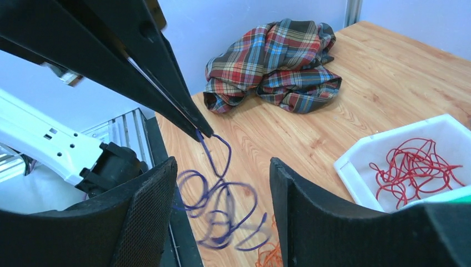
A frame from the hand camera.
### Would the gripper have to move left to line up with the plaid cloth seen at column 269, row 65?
No.

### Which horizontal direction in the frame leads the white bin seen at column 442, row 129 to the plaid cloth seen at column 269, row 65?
Left.

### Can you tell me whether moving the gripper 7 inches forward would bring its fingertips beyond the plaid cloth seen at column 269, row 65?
No.

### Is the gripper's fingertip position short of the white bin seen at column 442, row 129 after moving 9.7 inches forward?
No.

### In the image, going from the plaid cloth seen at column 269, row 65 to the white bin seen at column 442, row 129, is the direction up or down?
Down.

